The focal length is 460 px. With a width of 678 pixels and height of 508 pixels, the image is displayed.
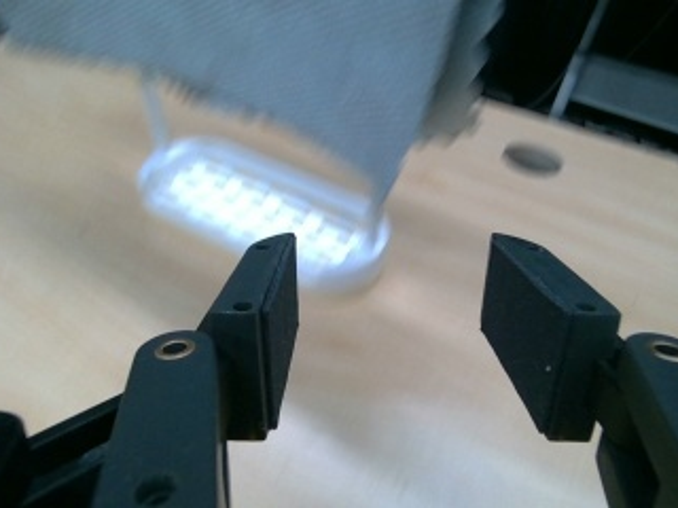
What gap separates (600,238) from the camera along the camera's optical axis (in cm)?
30.6

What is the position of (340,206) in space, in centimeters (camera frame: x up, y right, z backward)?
(2.9, 0.1, -28.4)

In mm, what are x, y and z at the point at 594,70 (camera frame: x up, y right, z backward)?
(568, 791, -1391)

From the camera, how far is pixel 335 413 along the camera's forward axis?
0.670 feet

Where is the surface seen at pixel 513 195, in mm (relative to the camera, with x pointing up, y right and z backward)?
(43, 130, -337)

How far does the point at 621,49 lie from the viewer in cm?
153.8

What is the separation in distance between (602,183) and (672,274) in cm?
10.1

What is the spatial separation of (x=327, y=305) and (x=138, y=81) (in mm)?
333

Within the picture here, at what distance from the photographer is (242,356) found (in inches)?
2.91

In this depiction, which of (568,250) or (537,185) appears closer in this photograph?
(568,250)

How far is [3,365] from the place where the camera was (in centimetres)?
21.5

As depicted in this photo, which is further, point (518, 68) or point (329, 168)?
point (518, 68)

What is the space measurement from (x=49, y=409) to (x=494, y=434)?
193 mm

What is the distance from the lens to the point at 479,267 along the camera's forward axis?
279mm

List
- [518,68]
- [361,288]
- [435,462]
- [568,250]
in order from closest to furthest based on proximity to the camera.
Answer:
1. [435,462]
2. [361,288]
3. [568,250]
4. [518,68]

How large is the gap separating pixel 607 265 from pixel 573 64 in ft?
4.47

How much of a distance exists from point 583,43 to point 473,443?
4.949 ft

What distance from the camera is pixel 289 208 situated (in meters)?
0.29

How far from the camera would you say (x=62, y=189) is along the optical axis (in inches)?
12.46

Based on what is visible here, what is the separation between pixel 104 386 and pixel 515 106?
1993 mm

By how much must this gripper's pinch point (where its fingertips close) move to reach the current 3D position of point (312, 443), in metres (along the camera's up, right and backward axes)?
(-0.073, -0.023, -0.082)

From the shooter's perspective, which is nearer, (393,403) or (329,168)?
(393,403)

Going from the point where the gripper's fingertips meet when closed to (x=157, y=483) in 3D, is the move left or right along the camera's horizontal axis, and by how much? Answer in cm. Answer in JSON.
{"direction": "left", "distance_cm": 3.1}

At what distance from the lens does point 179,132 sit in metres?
0.38

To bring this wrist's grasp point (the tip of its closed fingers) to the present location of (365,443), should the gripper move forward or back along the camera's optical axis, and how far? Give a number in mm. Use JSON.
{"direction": "forward", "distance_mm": 83}

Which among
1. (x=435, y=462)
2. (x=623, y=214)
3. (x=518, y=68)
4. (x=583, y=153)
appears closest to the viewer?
(x=435, y=462)

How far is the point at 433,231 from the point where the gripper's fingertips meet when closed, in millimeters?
197
